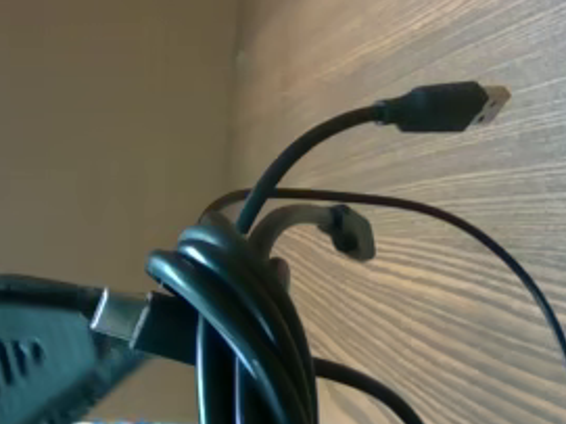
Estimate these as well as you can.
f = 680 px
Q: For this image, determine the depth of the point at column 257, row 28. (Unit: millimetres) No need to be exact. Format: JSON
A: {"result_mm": 818}
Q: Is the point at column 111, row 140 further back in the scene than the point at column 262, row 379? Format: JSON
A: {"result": true}
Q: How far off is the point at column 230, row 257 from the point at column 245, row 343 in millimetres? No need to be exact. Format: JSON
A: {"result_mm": 12}
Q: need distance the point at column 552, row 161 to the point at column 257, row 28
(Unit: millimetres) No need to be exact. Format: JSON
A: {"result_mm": 590}
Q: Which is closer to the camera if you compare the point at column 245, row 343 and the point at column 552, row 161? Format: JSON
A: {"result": "point at column 245, row 343"}
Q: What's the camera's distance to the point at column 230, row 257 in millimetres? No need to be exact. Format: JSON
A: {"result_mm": 83}
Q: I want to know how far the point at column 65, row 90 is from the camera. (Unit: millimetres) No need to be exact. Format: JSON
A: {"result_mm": 888}
